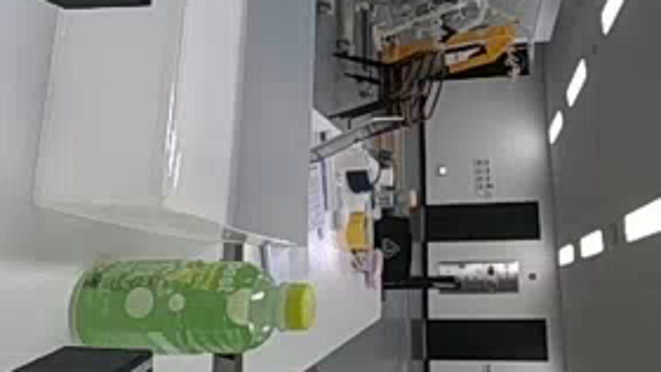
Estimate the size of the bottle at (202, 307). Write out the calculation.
Actual span ≈ 15.5 cm
Endpoints: (74, 307), (314, 307)
Apparent span = 314 − 74 = 240 px
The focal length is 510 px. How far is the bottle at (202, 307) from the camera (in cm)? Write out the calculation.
Depth = focal length × actual span / apparent span = 510 × 15.5 / 240 = 32.9 cm
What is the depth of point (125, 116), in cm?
29.3
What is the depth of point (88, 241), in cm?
34.5
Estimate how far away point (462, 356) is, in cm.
826.0
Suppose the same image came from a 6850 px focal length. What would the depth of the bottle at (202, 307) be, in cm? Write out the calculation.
Depth = focal length × actual span / apparent span = 6850 × 15.5 / 240 = 442.4 cm
